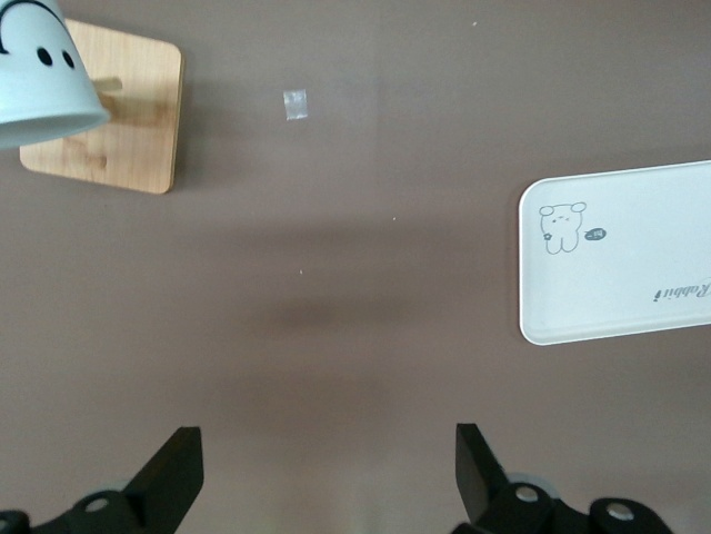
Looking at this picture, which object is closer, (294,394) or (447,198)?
(447,198)

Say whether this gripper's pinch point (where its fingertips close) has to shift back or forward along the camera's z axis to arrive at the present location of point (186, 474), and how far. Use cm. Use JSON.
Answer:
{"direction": "back", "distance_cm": 2.8}

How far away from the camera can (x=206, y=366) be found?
0.557m

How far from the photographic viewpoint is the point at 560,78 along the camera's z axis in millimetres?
490

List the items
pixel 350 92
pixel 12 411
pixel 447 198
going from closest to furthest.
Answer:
pixel 350 92, pixel 447 198, pixel 12 411

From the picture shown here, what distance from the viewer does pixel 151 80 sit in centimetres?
45.9

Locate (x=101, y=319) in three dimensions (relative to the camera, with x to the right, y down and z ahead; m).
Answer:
(-0.321, 0.060, 0.532)

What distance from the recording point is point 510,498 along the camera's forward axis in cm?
10.2

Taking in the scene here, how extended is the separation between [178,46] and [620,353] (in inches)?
26.41

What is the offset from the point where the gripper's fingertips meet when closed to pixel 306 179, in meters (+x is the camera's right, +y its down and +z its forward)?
(-0.052, -0.170, 0.338)

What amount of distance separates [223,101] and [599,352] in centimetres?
57.6

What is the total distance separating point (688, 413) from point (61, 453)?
2.902 ft

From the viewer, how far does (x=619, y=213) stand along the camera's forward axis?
1.757ft

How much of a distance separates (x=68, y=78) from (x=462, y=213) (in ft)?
1.334

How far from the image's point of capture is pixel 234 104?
18.75 inches

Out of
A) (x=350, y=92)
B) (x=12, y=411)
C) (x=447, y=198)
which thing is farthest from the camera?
(x=12, y=411)

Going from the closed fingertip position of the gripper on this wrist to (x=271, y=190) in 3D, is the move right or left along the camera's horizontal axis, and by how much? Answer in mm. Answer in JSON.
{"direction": "left", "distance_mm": 92}

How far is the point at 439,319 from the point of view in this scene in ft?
1.836

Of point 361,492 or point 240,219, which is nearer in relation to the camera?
point 240,219

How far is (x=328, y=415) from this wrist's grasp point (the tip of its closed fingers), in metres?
0.444

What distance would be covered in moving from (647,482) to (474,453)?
716mm

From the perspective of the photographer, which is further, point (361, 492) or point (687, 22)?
point (361, 492)

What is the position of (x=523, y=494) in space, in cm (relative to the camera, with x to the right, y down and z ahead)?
(4.0, 5.4, 10.3)

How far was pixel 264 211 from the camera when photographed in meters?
0.510

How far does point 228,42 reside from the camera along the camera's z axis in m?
0.460

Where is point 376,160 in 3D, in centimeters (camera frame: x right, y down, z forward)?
(2.0, -12.9, 50.2)

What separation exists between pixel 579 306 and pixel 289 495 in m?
0.482
